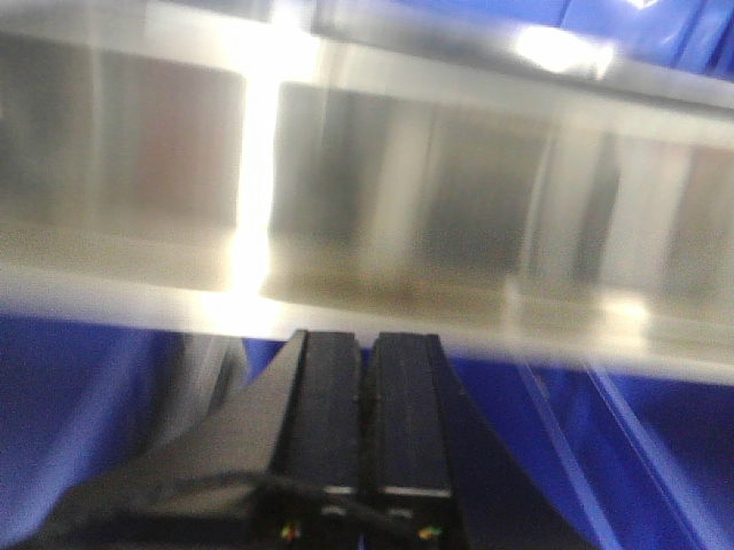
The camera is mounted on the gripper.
distance between point (458,190) and the blurred steel rail at (379,194)	3.0 cm.
point (33,214) → point (484,140) length	17.1 cm.
distance camera to point (458,190)	21.7 cm.
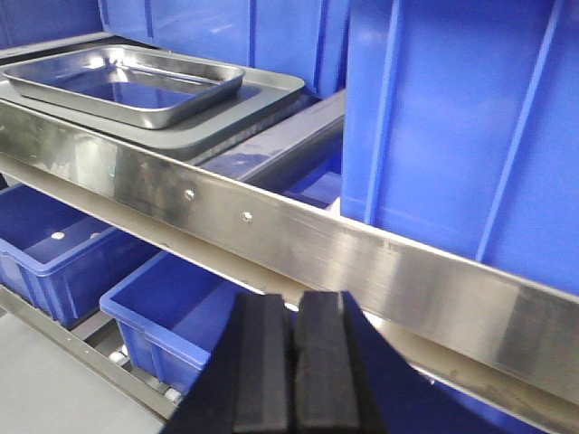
distance between the tall blue bin at (462,127) and the smaller tray at (127,80)	52.8 cm.
point (188,347) → point (24,363) length	68.5 cm.
distance camera to the tall blue bin at (462,127)	24.4 cm.
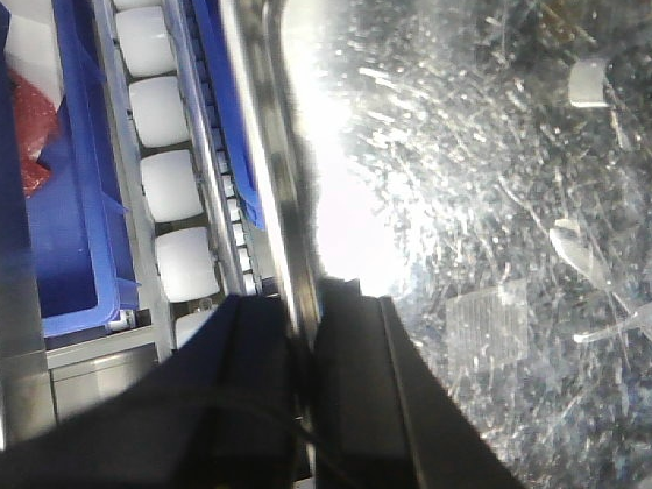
distance between the tray at (264,133) and the blue bin at (71,215)	58.3 cm.
point (360,70) → point (101,286) length	44.6 cm.
distance camera to point (593,280)	17.2 cm.
